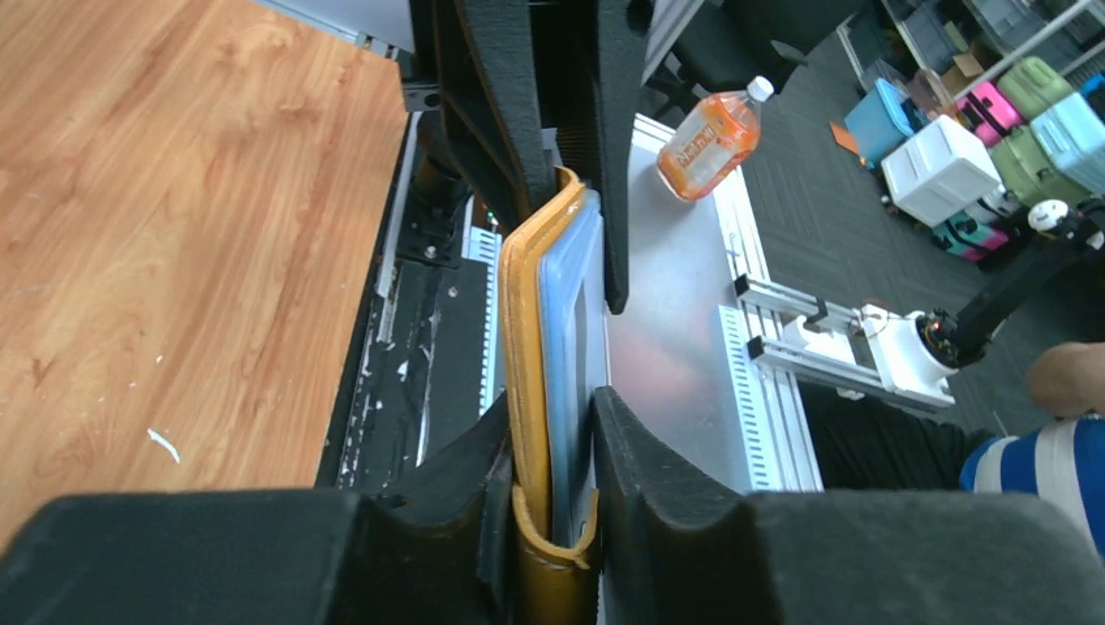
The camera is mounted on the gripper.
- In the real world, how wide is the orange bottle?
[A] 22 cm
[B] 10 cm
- B
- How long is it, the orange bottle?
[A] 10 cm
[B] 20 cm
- B
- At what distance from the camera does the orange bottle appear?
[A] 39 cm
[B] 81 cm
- B
